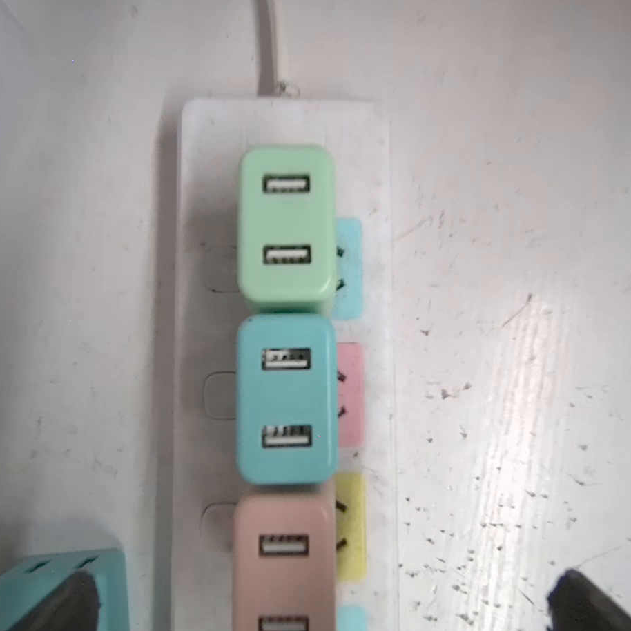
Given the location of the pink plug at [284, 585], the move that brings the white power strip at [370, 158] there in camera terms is 2.7 cm to the left, 11.7 cm down and 5.3 cm back.
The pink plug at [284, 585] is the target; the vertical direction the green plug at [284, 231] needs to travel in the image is down.
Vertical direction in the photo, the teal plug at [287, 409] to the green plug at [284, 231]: up.
